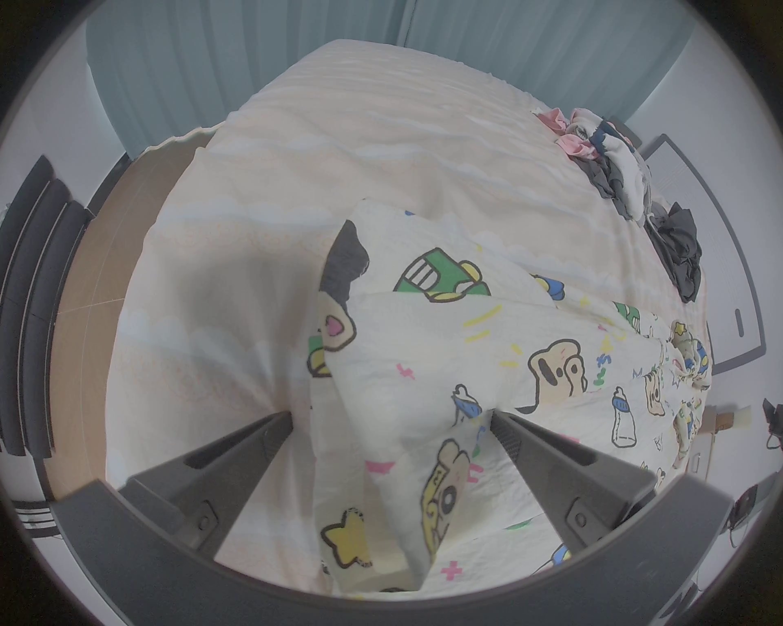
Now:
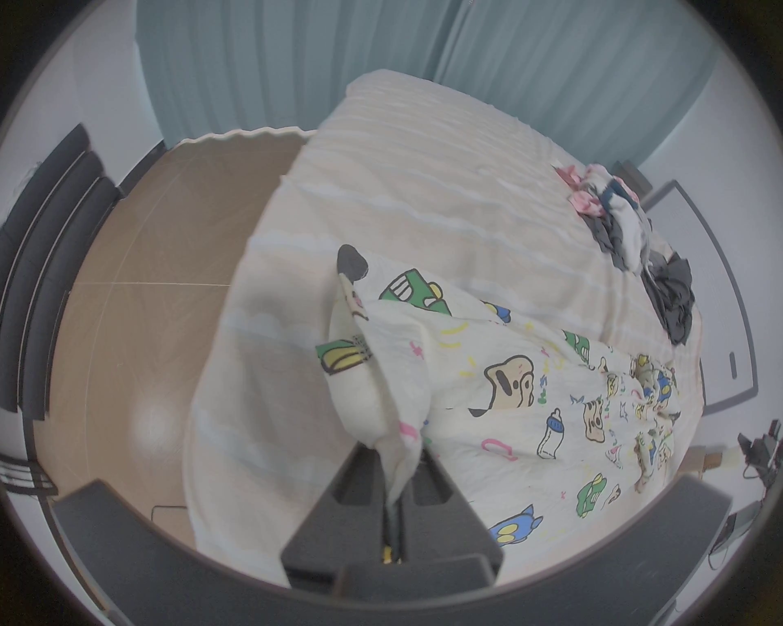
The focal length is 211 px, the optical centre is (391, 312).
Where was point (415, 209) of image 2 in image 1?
[347, 144]
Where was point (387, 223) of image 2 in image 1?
[304, 164]
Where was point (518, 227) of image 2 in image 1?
[496, 160]
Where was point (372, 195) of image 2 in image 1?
[291, 139]
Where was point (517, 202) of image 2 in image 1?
[493, 137]
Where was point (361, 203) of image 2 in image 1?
[275, 150]
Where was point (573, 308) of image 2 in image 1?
[582, 257]
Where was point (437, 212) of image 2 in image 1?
[379, 144]
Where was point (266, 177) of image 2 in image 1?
hidden
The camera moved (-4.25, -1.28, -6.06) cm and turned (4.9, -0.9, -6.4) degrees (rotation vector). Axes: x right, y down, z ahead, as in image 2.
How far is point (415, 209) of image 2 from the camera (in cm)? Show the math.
Match in image 1: (347, 144)
Lens distortion: too large to triangulate
Depth by eye ≈ 20.6 cm
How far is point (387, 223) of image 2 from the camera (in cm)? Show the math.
Match in image 1: (304, 164)
Lens distortion: too large to triangulate
Depth by eye ≈ 19.1 cm
